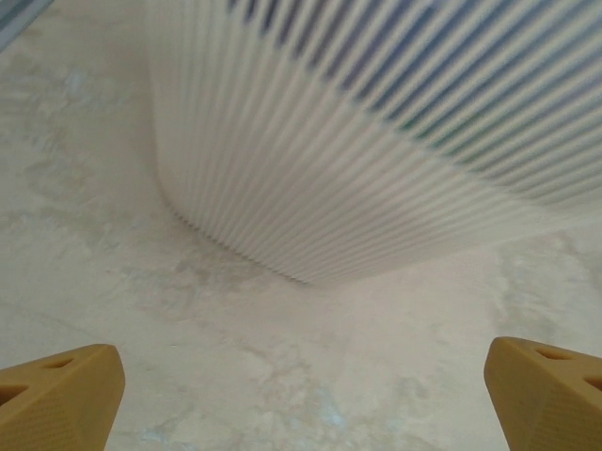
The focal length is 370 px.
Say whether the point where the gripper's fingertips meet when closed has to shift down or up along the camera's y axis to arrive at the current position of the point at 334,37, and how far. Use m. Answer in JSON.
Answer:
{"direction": "up", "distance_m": 0.086}

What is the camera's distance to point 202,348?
0.253m

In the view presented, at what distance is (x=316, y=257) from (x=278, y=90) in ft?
0.419

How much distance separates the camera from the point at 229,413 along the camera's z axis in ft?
0.805

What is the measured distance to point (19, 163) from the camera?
0.251 metres

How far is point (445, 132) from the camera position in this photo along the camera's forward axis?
0.119 m

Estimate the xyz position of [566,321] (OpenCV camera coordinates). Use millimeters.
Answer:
(293, 107, 394)

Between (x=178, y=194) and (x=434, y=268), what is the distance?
245 millimetres

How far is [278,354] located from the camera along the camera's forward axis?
27.1 cm

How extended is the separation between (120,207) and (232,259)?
3.54 inches

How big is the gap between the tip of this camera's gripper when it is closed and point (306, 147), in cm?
8.1

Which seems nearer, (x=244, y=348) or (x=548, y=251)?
(x=244, y=348)

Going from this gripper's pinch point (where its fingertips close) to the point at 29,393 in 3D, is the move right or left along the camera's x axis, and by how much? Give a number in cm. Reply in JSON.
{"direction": "left", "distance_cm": 5.1}

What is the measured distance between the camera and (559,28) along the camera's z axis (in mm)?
85

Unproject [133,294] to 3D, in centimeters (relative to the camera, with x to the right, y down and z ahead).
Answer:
(-11.2, 4.9, 24.9)

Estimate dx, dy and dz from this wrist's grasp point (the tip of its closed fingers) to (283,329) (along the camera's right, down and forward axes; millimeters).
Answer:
(-11, 46, 185)

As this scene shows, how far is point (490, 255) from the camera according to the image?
386 mm

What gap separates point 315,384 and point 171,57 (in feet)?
0.775

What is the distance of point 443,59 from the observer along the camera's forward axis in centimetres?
9.8

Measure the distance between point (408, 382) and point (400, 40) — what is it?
0.281 m

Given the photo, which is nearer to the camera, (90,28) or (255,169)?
(255,169)

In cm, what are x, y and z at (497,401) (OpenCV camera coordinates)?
(5.0, 4.5, 9.1)

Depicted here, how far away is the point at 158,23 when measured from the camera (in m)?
0.123

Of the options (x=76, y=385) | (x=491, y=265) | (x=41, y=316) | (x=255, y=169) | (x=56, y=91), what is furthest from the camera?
(x=491, y=265)

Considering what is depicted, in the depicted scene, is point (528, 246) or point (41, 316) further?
point (528, 246)

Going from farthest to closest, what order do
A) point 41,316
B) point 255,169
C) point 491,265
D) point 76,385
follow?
point 491,265, point 41,316, point 255,169, point 76,385

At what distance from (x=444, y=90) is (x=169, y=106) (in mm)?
116
